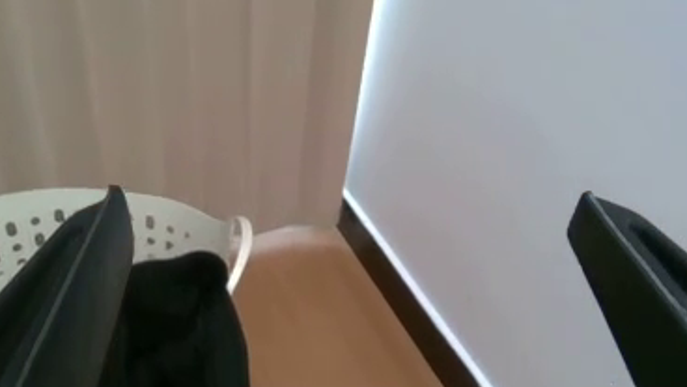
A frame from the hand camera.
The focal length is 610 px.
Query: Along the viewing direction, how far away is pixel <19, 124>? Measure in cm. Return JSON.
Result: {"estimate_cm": 92.9}
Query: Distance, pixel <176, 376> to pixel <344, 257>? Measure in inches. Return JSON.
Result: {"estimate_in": 28.3}
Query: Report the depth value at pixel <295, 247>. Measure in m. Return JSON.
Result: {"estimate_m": 1.274}
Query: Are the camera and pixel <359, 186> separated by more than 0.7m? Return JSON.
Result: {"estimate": true}
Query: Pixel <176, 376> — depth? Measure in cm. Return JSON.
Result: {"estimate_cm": 56.8}
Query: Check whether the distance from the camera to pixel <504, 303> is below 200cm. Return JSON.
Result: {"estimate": true}
